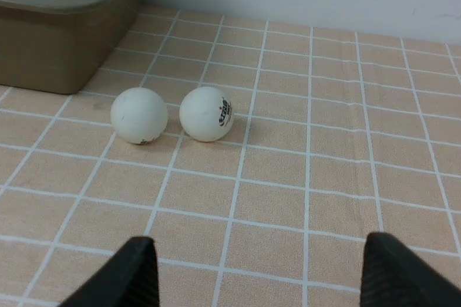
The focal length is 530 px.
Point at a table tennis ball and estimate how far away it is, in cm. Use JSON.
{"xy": [140, 108], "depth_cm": 36.5}
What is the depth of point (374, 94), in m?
0.47
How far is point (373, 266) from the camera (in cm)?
10.8
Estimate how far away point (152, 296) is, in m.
0.11
